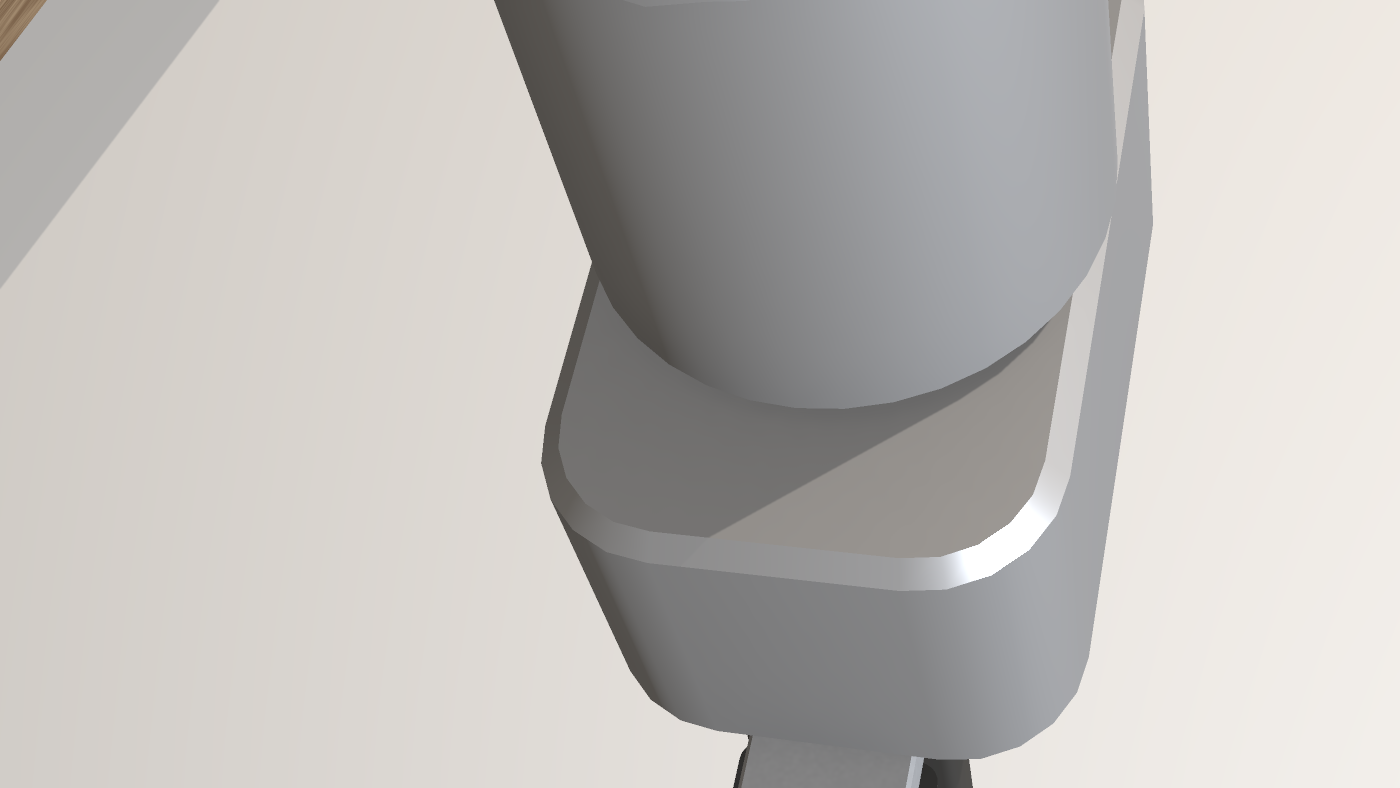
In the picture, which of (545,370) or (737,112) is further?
(545,370)

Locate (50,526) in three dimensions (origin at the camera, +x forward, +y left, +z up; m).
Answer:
(1.426, 0.380, -0.078)

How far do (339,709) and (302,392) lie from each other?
0.613 feet

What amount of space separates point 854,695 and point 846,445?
0.106 ft

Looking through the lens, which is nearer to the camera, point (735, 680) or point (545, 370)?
point (735, 680)

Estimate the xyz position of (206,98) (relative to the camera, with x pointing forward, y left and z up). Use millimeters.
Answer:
(1456, 295, 177)

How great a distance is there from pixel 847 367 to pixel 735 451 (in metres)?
0.017

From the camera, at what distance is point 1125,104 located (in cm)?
26.7

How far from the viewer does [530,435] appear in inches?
56.37

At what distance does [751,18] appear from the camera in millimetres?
197

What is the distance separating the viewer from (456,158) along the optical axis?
1452mm

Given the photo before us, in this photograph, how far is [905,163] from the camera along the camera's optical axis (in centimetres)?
21.5

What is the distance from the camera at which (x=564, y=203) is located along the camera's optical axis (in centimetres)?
144.8

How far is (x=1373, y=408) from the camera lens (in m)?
1.434

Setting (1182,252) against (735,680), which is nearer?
(735,680)

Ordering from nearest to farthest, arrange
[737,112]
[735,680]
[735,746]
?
[737,112], [735,680], [735,746]

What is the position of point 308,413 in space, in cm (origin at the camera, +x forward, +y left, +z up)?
(143.4, 23.0, -1.1)

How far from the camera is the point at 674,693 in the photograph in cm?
27.6

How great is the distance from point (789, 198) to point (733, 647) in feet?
0.205

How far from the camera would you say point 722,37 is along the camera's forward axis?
19.9 centimetres

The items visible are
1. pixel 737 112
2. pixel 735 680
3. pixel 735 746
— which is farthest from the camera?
pixel 735 746

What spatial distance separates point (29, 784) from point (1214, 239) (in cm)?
76.3

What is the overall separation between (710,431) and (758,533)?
1.3 cm
